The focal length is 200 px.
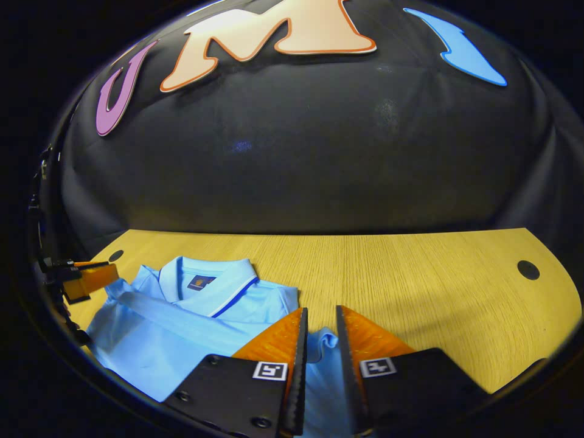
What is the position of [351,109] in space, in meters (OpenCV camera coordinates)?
(0.077, -0.176, 0.223)

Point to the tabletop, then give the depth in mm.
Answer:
(417, 274), 202 mm

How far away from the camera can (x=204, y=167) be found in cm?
30.4

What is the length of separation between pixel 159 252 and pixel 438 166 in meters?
0.576

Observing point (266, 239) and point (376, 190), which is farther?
point (266, 239)

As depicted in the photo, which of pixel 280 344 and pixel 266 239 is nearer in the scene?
pixel 280 344

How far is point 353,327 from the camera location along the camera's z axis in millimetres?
99

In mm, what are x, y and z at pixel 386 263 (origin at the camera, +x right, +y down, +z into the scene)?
(128, 70, 236)

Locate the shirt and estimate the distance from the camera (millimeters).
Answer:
(174, 322), 166 millimeters

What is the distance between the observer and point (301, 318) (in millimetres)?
119

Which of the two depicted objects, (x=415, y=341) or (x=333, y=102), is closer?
(x=415, y=341)

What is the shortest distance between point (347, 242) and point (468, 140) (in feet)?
0.977

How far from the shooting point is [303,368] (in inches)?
2.59

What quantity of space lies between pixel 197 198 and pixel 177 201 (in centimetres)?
5.5

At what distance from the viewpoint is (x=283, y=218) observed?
1.101 ft

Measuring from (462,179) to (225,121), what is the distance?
40.9 centimetres

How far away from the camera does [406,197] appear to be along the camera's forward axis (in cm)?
27.4

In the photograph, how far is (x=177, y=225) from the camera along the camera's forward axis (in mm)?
388

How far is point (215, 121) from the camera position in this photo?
259 millimetres
